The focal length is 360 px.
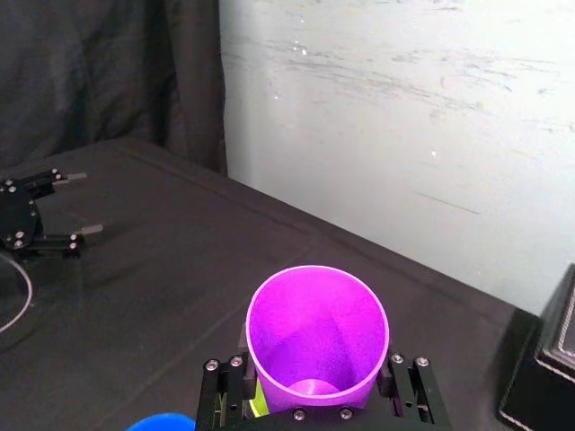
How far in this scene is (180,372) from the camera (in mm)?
334

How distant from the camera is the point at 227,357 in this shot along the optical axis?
1.139ft

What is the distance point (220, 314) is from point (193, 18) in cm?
64.6

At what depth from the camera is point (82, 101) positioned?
2.352 ft

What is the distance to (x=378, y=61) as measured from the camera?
65.4 centimetres

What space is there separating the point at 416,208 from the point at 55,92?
0.753m

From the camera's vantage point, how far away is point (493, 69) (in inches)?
21.19

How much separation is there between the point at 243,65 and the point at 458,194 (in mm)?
598

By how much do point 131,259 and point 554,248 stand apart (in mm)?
662

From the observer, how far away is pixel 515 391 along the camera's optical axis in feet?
0.901

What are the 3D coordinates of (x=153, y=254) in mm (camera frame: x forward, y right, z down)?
(475, -185, 45)

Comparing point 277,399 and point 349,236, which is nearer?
point 277,399

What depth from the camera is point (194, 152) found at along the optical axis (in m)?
0.900

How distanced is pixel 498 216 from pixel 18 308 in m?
0.722

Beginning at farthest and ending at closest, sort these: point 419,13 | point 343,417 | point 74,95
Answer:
point 74,95, point 419,13, point 343,417

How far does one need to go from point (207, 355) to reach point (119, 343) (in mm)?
94

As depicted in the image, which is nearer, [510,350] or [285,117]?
[510,350]

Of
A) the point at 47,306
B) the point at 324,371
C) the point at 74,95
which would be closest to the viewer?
the point at 324,371

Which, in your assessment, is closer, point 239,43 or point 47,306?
point 47,306

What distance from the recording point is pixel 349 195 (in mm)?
834

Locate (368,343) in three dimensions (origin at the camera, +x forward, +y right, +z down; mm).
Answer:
(168, 37, 58)

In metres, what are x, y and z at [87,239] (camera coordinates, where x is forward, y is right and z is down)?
(0.344, -0.199, 0.018)

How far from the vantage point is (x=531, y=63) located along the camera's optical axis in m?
0.505
